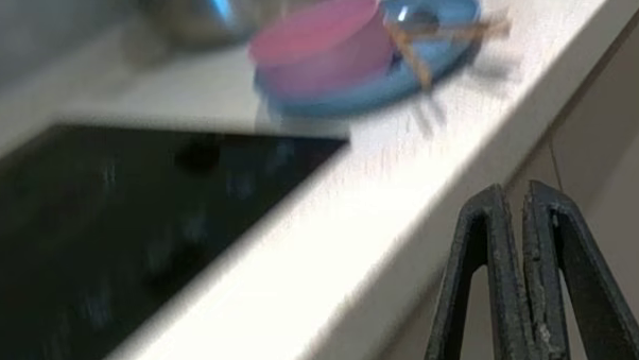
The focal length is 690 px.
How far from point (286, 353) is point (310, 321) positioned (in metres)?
0.02

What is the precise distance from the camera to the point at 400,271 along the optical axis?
0.37 meters

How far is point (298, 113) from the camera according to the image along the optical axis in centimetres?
54.6

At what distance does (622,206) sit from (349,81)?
0.33m

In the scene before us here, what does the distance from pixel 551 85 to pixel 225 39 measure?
0.42 meters

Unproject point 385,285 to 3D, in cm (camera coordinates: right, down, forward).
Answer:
(3.5, 5.6, 36.3)

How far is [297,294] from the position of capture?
1.183 ft

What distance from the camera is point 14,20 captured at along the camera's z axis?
82.2 centimetres

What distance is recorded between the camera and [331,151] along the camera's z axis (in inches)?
19.05

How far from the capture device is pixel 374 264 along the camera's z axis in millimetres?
359

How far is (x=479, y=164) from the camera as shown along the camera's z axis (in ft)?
1.42

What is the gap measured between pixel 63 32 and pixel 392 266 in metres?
0.63

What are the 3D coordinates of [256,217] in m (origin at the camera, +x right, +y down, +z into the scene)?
(-0.037, 0.024, 0.441)

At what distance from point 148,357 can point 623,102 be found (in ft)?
1.66

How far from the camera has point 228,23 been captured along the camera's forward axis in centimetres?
79.5

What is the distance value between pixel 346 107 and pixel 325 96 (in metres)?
0.02

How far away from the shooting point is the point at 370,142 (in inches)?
19.09

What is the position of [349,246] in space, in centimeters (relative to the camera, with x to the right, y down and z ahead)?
(1.7, 3.7, 38.2)
